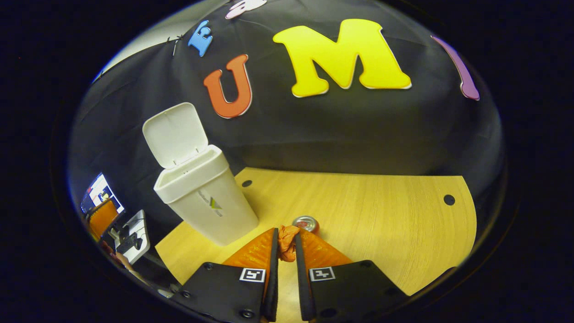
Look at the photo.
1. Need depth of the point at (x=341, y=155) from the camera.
505 mm
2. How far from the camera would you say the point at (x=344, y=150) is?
487 mm
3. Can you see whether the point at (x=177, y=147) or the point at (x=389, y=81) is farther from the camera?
the point at (x=177, y=147)
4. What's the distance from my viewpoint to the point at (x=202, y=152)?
434 mm
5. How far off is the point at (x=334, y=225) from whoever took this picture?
369 mm
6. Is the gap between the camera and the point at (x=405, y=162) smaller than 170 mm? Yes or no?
no
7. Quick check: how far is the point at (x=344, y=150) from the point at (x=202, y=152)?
484 mm
